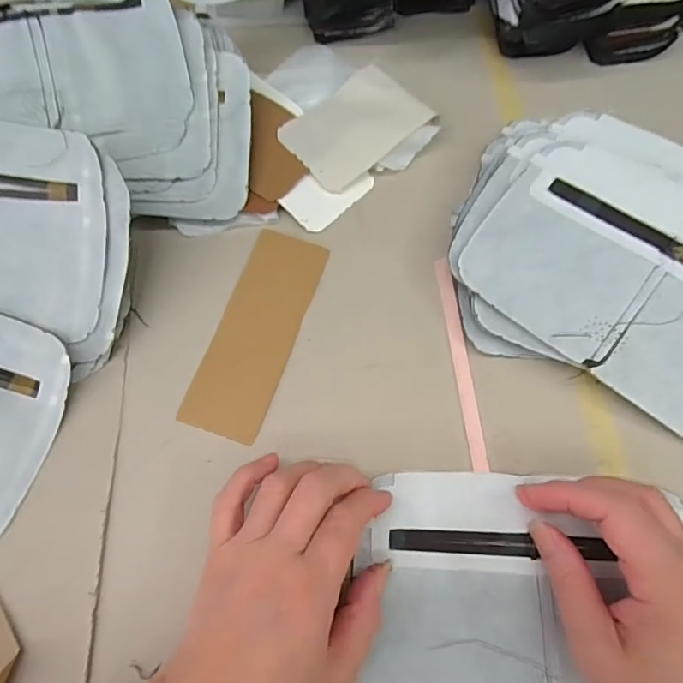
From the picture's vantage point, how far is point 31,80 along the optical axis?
0.315 metres

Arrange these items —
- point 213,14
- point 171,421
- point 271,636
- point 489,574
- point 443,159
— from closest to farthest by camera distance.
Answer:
point 271,636
point 489,574
point 171,421
point 443,159
point 213,14

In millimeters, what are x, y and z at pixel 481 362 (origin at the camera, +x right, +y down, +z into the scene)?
(90, 13, 317)

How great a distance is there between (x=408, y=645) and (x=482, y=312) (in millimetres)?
194

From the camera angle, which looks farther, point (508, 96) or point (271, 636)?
point (508, 96)

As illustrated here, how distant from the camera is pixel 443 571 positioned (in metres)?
0.269

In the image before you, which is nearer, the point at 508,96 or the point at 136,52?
the point at 136,52

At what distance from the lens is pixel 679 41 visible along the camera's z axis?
0.415m

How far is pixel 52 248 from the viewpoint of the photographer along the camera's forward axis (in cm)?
29.7

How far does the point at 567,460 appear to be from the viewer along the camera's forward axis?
0.295 meters

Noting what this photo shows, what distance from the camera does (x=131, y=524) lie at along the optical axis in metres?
0.275

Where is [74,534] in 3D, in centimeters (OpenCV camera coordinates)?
(-14.9, 10.8, 26.7)

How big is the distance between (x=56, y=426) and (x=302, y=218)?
20.9 cm

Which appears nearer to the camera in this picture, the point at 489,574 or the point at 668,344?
the point at 489,574

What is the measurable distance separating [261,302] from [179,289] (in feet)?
0.191

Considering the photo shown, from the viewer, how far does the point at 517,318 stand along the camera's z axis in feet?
1.006

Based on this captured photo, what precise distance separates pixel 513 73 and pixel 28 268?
395mm

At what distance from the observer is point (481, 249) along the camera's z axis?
317 mm

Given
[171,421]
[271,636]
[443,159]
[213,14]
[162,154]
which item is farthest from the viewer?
[213,14]

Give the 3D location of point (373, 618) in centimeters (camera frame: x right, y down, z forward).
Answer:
(1.6, 13.9, 24.5)

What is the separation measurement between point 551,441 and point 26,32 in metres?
0.429

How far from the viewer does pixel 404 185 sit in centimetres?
36.7
